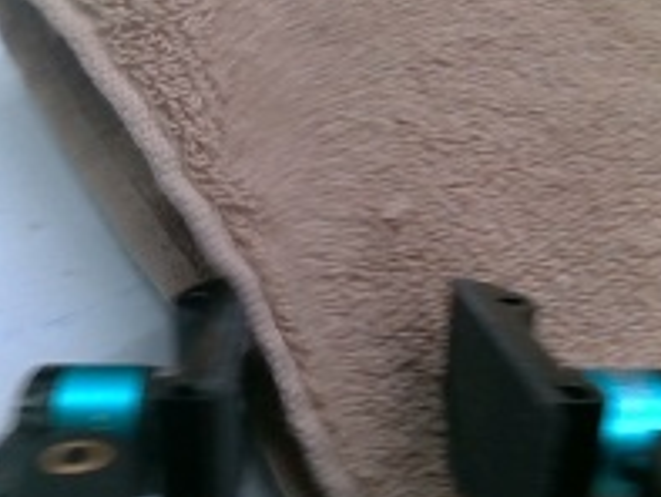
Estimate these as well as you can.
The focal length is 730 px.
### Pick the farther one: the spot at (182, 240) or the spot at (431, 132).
spot at (431, 132)

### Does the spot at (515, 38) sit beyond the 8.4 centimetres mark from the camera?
yes

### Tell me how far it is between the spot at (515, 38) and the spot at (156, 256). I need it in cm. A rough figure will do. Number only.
9

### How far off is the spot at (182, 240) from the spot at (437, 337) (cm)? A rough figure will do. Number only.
4

